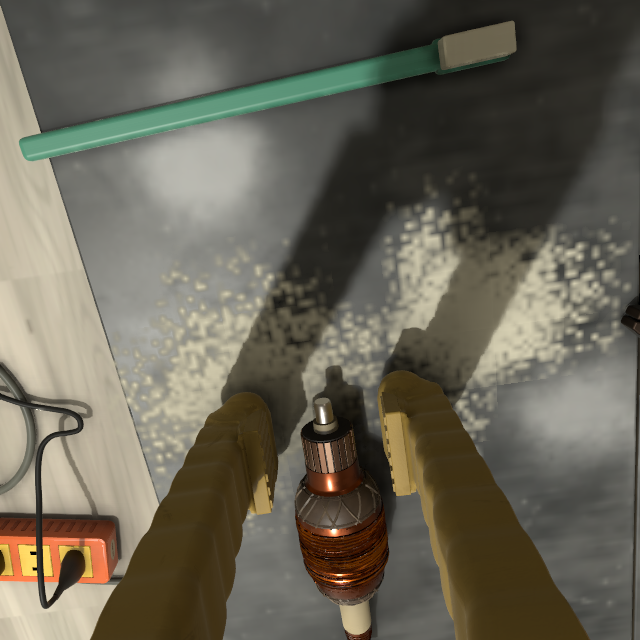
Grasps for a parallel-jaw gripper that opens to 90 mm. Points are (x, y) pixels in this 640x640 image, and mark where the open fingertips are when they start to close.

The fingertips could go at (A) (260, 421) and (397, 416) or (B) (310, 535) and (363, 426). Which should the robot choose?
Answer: A

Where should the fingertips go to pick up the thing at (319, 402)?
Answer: [[269, 494], [403, 471]]

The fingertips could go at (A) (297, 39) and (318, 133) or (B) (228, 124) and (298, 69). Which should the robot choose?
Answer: A

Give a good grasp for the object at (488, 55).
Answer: [[250, 51], [270, 142]]

